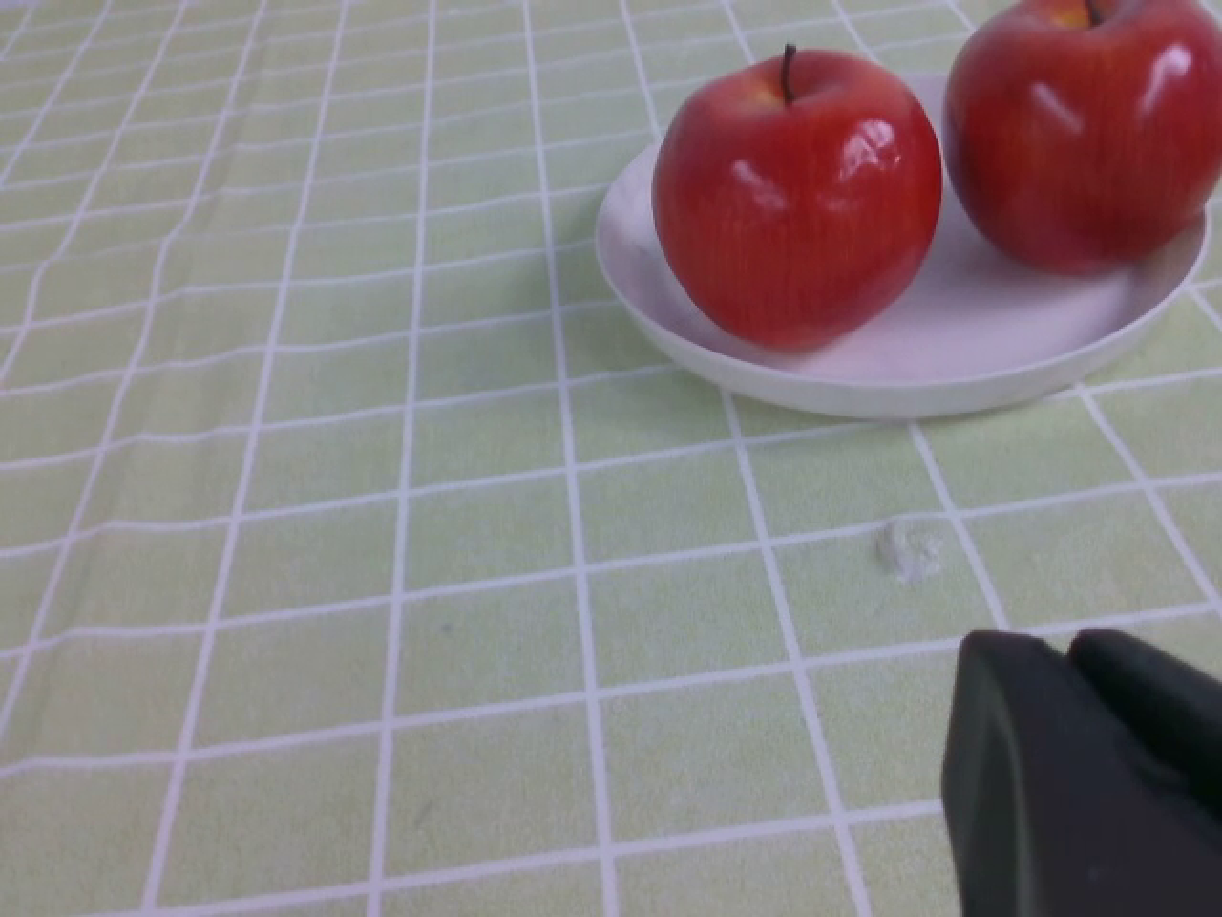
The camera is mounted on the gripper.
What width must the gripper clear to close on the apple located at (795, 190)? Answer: 0.080 m
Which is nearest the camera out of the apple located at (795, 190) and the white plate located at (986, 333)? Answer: The apple
